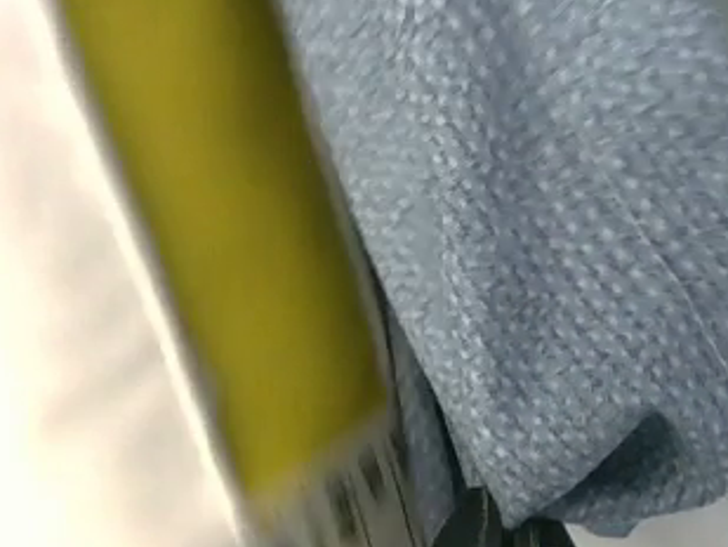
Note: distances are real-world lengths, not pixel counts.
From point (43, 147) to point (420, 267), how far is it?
5.1cm

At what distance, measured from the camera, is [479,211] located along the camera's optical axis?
0.115m

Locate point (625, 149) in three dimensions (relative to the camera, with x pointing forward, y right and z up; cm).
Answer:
(11.1, 3.1, 1.5)

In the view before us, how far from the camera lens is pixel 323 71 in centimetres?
12.3

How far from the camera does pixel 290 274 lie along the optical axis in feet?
0.433

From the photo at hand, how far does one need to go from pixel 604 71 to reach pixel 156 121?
2.24 inches

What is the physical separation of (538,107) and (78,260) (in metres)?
0.065

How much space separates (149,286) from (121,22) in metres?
0.033

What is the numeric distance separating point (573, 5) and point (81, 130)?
6.4 centimetres

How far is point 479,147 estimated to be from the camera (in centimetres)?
11.4

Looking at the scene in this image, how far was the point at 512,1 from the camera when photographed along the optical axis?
0.371ft

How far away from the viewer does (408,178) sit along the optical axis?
0.392ft

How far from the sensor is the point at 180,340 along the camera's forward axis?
0.430 ft

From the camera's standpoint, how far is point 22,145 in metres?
0.132

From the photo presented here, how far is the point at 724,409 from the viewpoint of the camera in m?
0.110

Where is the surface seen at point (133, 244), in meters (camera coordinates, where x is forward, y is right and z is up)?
(0.130, -0.030, 0.003)

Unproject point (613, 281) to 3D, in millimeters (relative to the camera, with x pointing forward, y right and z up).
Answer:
(112, 31, -1)

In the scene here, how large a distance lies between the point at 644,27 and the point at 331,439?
0.070 m
